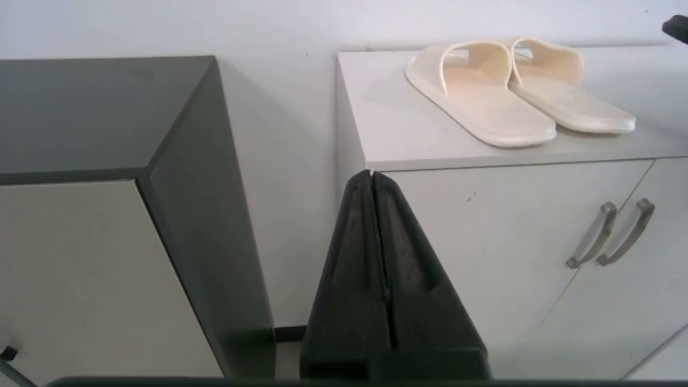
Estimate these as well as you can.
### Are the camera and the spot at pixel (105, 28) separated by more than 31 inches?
nope

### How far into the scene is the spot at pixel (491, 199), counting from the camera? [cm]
Its depth is about 29.3 centimetres.

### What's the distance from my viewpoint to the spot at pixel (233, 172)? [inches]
19.5 inches or so.

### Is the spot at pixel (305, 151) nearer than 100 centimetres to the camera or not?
yep

